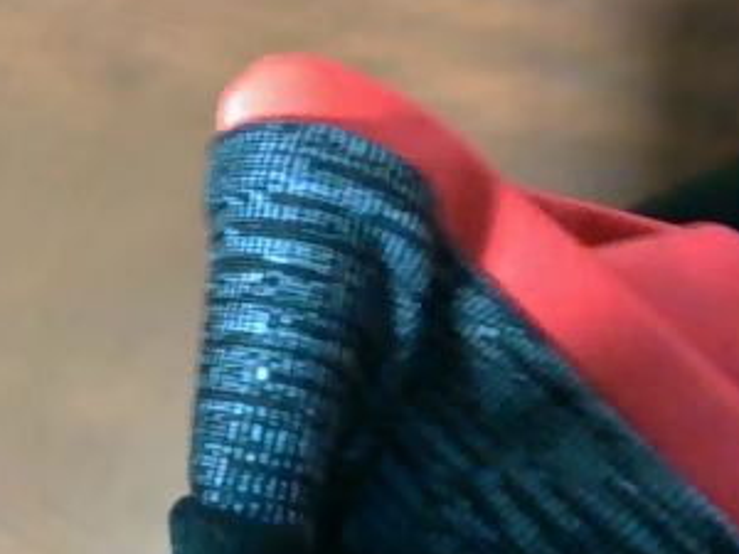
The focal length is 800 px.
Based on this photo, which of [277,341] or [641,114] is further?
[641,114]

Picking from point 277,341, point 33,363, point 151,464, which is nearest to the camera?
point 277,341

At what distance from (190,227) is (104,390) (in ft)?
0.196

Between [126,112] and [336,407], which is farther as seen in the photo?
[126,112]

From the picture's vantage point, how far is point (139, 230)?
0.243 metres

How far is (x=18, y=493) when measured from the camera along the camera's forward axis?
0.841 feet

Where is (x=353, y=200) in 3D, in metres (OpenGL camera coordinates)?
(-0.002, 0.007, -0.075)

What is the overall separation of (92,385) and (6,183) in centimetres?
8.1

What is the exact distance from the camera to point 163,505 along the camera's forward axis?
233mm

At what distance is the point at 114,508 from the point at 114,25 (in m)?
0.155

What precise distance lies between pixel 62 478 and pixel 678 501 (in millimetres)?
219

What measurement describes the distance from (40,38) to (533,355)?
0.803ft

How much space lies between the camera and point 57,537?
0.248 m

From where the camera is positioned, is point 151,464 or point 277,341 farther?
point 151,464

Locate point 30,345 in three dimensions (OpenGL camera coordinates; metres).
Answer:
(-0.115, -0.023, -0.258)

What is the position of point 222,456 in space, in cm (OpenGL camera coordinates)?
(-1.3, -1.6, -7.0)

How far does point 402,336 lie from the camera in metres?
0.077

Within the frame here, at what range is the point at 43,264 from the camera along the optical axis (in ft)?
0.847

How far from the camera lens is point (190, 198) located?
23.6 cm

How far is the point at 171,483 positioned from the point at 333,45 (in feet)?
0.444

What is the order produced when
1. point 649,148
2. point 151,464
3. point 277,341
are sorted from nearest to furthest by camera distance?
point 277,341 < point 649,148 < point 151,464

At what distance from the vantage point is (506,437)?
7.9 cm

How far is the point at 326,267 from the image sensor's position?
7.3 cm
